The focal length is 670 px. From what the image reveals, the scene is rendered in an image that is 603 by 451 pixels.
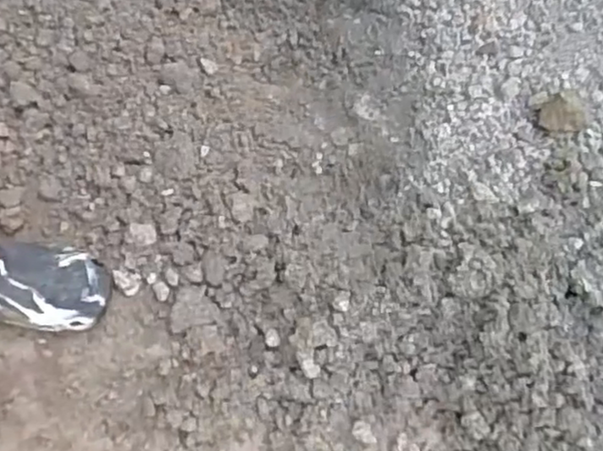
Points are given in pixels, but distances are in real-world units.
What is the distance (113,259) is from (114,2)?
342 mm

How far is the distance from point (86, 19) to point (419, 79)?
44.2cm

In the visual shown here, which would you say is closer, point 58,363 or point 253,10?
point 58,363

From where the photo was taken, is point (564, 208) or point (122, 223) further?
point (122, 223)

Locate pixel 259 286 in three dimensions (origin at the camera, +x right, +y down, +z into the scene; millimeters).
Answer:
(-53, 76, 838)

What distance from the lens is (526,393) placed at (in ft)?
2.50

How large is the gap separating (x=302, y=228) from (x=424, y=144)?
0.600ft

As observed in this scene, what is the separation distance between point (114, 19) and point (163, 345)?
0.43 meters

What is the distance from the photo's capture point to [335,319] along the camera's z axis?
30.35 inches

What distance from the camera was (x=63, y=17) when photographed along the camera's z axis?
87.5cm

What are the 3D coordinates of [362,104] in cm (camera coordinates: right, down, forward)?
(8.0, -16.0, 88.0)

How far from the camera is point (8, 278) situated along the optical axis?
789 millimetres

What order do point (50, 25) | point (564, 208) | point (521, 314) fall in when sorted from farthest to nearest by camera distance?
point (50, 25) > point (564, 208) > point (521, 314)

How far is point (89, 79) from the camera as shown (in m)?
0.86

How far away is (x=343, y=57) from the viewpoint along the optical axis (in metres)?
0.90

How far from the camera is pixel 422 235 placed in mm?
785

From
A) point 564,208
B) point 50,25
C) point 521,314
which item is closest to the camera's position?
point 521,314

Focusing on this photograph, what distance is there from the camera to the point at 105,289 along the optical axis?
2.748 ft

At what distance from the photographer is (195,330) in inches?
32.58

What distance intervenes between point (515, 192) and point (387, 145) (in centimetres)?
16.5

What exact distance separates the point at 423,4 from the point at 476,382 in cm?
47.7

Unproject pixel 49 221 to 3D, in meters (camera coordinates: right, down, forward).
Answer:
(-0.338, -0.006, 0.894)

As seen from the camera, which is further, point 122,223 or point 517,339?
point 122,223
